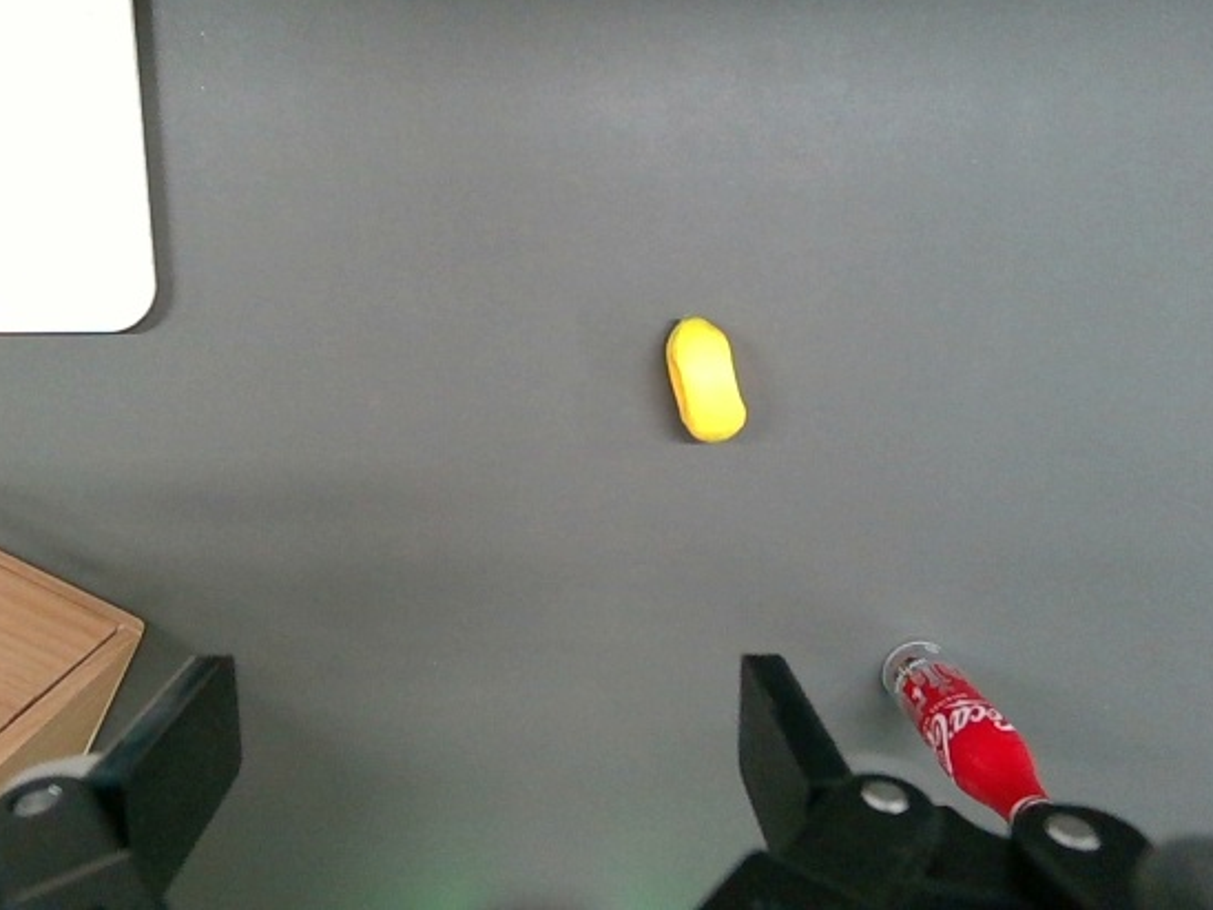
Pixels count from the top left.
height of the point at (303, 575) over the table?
0 millimeters
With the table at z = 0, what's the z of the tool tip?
457 millimeters
